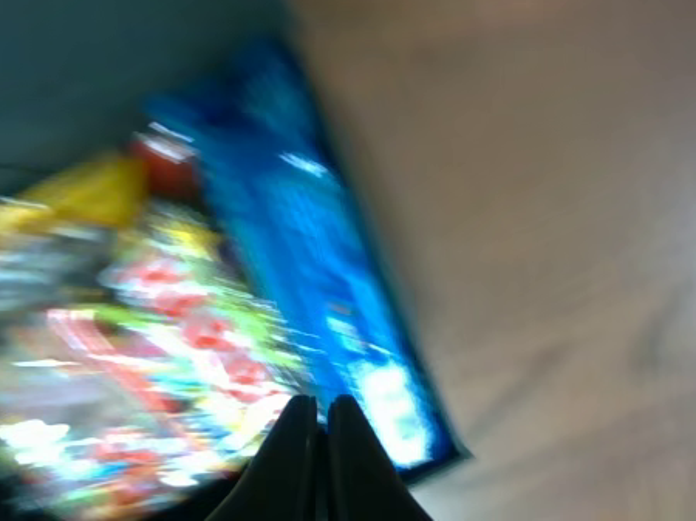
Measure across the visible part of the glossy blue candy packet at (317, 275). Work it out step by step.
Real span: about 16.7 cm
Edges: (216, 76), (416, 471)
Span in the image = sqrt((416 - 216)^2 + (471 - 76)^2) = 443 px
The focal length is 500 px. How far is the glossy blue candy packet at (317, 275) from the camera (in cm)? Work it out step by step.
Depth = focal length * real span / span in the image = 500 * 16.7 / 443 = 18.8 cm
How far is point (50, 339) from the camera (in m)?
0.189
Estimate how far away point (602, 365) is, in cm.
29.4
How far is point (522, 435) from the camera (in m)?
0.292
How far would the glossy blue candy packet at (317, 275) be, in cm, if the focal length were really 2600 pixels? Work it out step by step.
Depth = focal length * real span / span in the image = 2600 * 16.7 / 443 = 98.0 cm
